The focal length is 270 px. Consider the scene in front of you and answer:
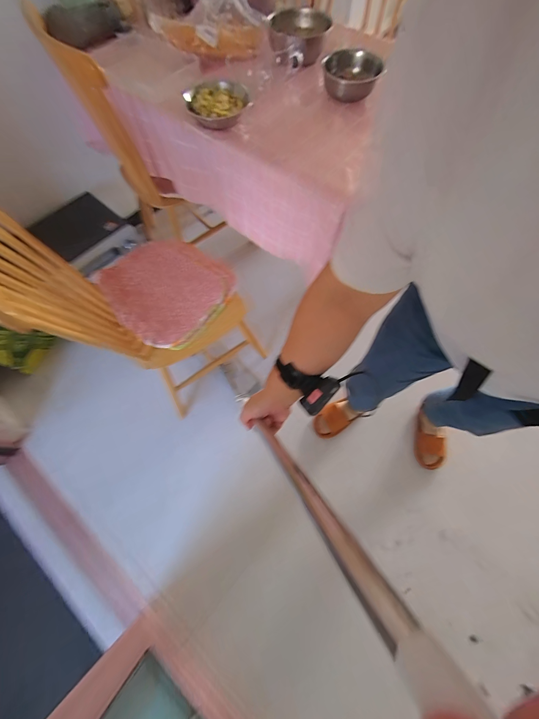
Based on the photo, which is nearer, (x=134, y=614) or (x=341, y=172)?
(x=341, y=172)

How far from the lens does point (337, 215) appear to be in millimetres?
666

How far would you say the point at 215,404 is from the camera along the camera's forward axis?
120.5 cm

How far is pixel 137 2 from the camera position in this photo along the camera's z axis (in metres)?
1.037

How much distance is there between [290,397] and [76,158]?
1.424 metres

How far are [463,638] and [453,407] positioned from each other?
2.594ft

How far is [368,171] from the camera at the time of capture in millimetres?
654

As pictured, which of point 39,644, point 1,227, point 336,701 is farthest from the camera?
point 39,644

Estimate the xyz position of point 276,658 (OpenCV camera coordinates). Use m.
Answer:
(0.022, 0.957, 0.867)

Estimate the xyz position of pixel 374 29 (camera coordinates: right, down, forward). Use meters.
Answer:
(0.412, -1.299, 1.067)

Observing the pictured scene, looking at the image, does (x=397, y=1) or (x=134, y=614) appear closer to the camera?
(x=134, y=614)

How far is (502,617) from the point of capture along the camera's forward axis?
34.82 inches

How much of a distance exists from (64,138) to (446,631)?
2.237 m

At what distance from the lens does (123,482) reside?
994 millimetres

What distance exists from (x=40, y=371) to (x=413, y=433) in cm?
172.8

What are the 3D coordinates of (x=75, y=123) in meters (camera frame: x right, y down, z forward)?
(-0.707, -0.859, 0.988)

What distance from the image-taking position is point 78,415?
108.2cm

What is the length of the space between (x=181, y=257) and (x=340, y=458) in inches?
41.07

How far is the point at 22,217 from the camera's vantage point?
125.8cm

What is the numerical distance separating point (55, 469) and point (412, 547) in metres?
1.297

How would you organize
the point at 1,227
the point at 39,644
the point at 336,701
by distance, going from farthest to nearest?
the point at 39,644 > the point at 336,701 > the point at 1,227

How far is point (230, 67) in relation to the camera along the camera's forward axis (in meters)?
0.916

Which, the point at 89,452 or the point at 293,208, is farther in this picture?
the point at 89,452
